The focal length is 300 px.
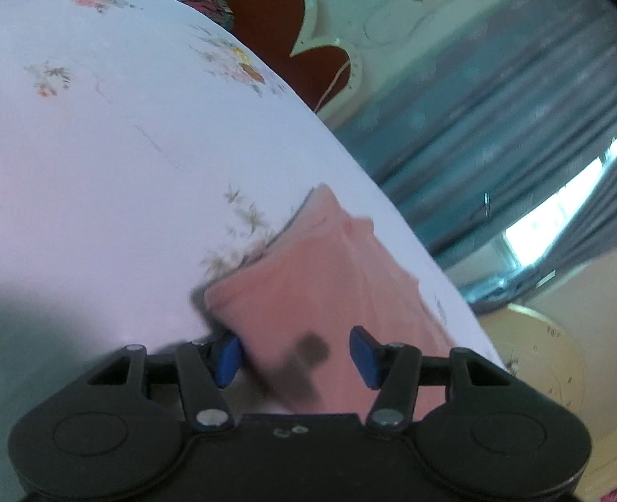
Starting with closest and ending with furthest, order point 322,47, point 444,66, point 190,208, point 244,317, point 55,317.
1. point 55,317
2. point 244,317
3. point 190,208
4. point 444,66
5. point 322,47

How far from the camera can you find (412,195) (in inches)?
52.31

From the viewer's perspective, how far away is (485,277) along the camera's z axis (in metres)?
1.36

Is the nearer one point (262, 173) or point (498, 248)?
point (262, 173)

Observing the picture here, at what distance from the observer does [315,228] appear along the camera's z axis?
0.825 feet

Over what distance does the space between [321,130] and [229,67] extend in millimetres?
216

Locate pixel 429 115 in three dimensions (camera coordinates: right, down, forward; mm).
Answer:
(546, -611, 1163)

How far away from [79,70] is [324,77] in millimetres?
1382

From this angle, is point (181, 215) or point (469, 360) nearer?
point (469, 360)

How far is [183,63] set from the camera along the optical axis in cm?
27.4

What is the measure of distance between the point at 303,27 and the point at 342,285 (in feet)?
5.12

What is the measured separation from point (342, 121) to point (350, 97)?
5.20 inches

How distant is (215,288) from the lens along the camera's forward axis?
0.14m

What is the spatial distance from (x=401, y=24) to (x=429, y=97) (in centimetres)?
44.8

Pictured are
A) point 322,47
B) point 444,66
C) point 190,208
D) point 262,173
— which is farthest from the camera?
point 322,47

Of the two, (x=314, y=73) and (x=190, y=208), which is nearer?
(x=190, y=208)

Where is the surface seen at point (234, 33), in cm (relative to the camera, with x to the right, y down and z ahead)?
(-40.5, -122.5, 131.0)

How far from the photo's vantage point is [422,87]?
113.1cm

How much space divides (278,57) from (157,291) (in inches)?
62.16

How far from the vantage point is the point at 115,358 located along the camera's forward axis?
0.253ft

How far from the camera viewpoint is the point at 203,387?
0.230 ft

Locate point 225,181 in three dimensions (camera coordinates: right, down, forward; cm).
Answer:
(-6.1, -5.1, 20.9)

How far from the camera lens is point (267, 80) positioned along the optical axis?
48.7 cm
